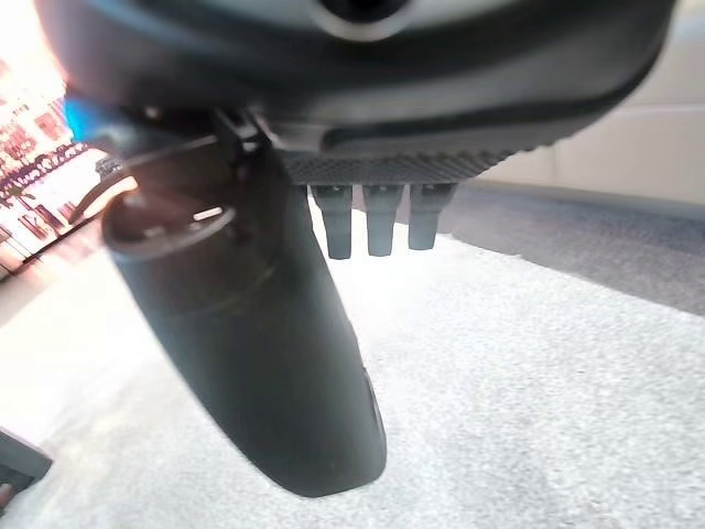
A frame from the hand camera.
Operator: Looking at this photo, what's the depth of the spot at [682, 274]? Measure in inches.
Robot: Estimated at 16.5 inches.
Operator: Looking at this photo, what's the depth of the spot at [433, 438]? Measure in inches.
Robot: Estimated at 16.7 inches.
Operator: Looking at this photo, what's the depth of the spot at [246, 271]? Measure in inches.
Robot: Estimated at 2.2 inches.
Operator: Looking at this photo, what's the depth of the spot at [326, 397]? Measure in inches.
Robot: Estimated at 2.9 inches.
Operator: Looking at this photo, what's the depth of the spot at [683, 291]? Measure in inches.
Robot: Estimated at 15.9 inches.
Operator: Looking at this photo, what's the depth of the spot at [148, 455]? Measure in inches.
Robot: Estimated at 26.7 inches.
